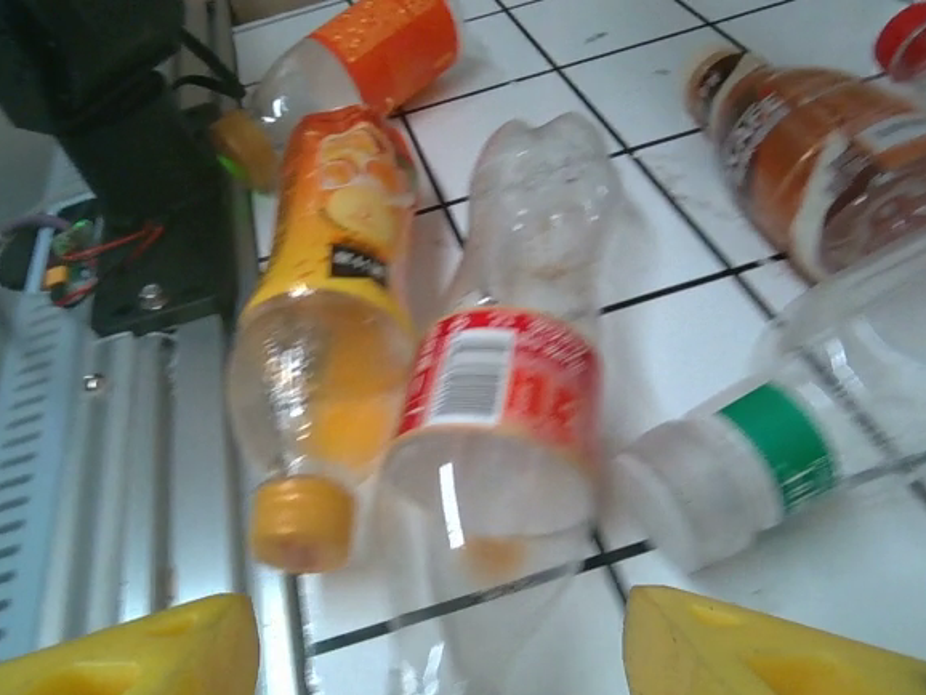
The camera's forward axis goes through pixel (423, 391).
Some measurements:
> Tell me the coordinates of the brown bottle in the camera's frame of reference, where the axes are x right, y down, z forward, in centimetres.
14.0, -8.1, 21.6
